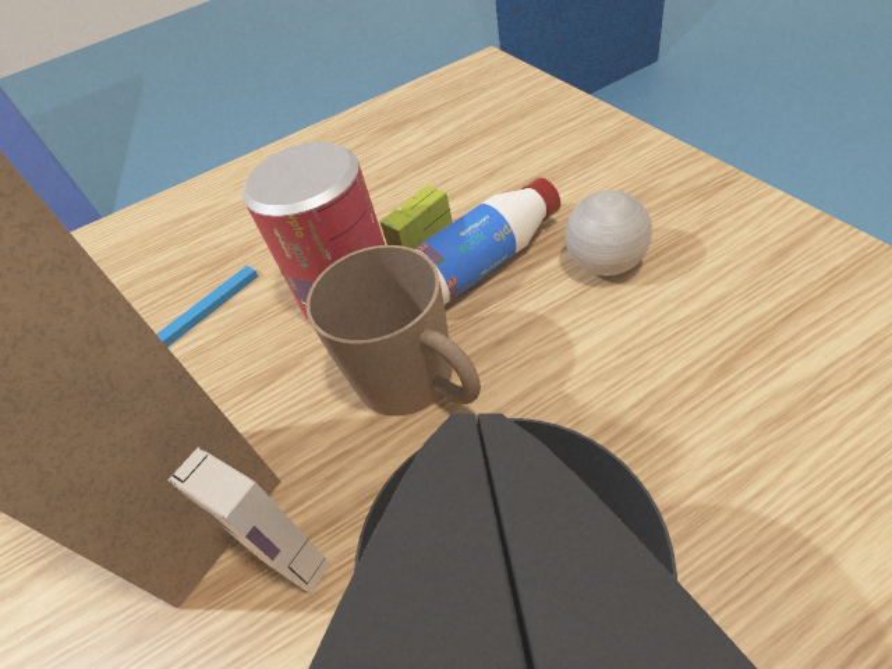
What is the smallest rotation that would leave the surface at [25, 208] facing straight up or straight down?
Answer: around 90°
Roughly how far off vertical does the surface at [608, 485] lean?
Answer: around 2°
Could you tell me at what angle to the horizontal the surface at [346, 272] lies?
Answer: around 88°
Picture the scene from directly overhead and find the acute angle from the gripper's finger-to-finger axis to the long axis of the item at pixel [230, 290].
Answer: around 48°
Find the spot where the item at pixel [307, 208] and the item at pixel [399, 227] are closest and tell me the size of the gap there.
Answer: around 1 cm
